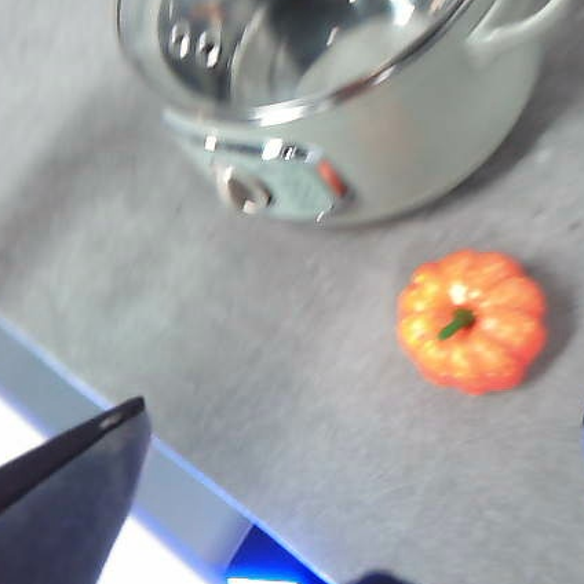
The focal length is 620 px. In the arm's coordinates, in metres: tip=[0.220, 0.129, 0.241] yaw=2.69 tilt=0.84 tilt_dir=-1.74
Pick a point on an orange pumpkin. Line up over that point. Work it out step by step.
Orange pumpkin: pixel (470, 306)
Where the gripper would land: (490, 515)
Offset right in the image ≈ 0.003 m
Offset up in the image ≈ 0.100 m
Image right, in the arm's axes = (cos(yaw), sin(yaw)) = (cos(2.69), sin(2.69)) = (-0.900, 0.436)
Image up, in the arm's axes = (-sin(yaw), cos(yaw)) = (-0.436, -0.900)
Move = offset right × image right + offset up × image up = 0.003 × (-0.900, 0.436) + 0.100 × (-0.436, -0.900) = (-0.046, -0.089) m
Target = tip + move = (0.220, 0.129) + (-0.046, -0.089) = (0.174, 0.040) m
Length of the move = √((-0.046)² + (-0.089)²) = 0.100 m
Lined up to begin with (within 0.02 m)? 0.100 ≥ 0.02, so no
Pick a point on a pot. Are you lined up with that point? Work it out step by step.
Pot: pixel (335, 92)
Where the gripper would land: (490, 515)
Offset right in the image ≈ -0.046 m
Offset up in the image ≈ 0.181 m
Image right, in the arm's axes = (cos(yaw), sin(yaw)) = (cos(2.69), sin(2.69)) = (-0.900, 0.436)
Image up, in the arm's axes = (-sin(yaw), cos(yaw)) = (-0.436, -0.900)
Move = offset right × image right + offset up × image up = -0.046 × (-0.900, 0.436) + 0.181 × (-0.436, -0.900) = (-0.038, -0.183) m
Target = tip + move = (0.220, 0.129) + (-0.038, -0.183) = (0.182, -0.054) m
Length of the move = √((-0.038)² + (-0.183)²) = 0.187 m
Lined up (within 0.02 m)? 0.187 ≥ 0.02, so no
